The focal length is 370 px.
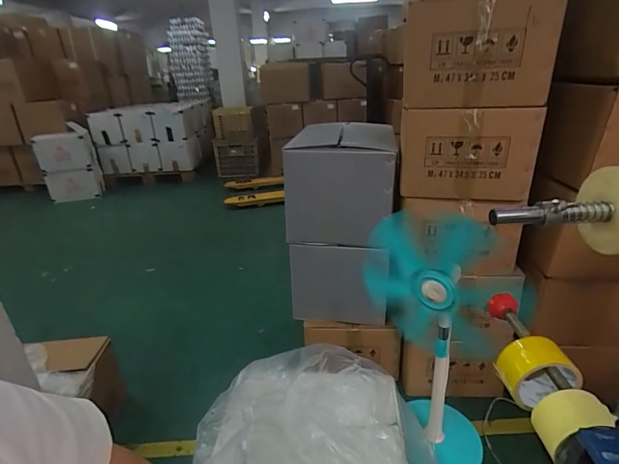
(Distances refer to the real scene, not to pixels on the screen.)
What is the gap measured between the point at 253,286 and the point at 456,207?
136.9 centimetres

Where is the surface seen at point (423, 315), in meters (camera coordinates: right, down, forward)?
(0.282, 0.208, 0.917)

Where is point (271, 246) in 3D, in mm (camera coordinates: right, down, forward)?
(-236, 87, 2287)

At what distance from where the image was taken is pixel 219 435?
0.843 metres

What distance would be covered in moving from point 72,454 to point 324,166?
0.954 meters

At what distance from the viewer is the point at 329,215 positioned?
1.187 metres

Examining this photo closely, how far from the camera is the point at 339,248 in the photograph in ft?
4.000

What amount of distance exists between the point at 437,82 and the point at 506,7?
207mm

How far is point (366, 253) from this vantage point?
1.208 m

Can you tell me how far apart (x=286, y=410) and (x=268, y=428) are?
177 millimetres

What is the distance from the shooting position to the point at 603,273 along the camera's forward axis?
988 millimetres

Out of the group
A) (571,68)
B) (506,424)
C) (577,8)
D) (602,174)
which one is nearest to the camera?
(602,174)

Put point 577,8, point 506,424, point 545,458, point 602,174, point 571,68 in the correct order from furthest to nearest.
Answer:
1. point 506,424
2. point 545,458
3. point 571,68
4. point 577,8
5. point 602,174

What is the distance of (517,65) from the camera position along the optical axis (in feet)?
2.871

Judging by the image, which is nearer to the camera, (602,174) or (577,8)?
(602,174)

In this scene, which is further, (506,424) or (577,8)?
(506,424)

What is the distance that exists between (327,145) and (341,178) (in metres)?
0.109

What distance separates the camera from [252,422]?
2.353 ft

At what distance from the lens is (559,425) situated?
0.444m

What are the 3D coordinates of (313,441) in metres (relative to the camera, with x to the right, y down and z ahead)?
(0.008, 0.463, 0.816)

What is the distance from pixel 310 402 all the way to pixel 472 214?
682mm

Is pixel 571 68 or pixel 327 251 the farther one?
pixel 327 251

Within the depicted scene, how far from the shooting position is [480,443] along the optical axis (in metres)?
1.101
